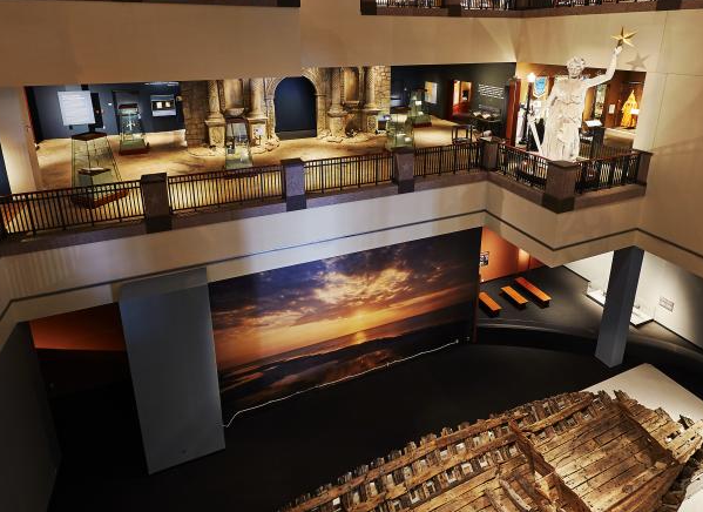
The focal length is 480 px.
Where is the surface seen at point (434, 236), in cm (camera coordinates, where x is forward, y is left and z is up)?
(1199, -211, 54)

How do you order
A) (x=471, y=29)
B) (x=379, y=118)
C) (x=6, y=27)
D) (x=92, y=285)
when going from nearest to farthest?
(x=6, y=27) → (x=92, y=285) → (x=471, y=29) → (x=379, y=118)

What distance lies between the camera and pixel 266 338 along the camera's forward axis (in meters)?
11.2

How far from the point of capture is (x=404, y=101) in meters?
20.1

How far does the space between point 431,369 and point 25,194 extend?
9.84 meters

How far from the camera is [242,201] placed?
938cm

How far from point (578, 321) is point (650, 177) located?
525 cm

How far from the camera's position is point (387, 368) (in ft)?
43.0

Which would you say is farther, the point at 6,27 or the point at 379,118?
the point at 379,118

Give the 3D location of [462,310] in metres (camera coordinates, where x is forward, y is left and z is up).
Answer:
(13.49, -3.12, -1.45)

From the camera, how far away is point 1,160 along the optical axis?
983 cm

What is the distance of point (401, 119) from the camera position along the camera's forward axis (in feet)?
45.7

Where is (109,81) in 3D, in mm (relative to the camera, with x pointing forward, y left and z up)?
(8188, 4200, 3065)

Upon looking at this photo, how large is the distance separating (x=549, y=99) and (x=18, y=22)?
990 centimetres

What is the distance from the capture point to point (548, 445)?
320 inches

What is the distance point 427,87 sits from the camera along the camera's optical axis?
2011 cm

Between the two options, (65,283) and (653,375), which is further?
(653,375)

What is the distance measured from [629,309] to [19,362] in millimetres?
13196

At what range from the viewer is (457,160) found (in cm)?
1124

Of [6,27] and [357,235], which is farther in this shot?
[357,235]

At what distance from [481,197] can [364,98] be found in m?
6.21

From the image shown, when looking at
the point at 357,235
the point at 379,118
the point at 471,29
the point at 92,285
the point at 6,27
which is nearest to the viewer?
the point at 6,27

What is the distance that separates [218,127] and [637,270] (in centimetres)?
1187
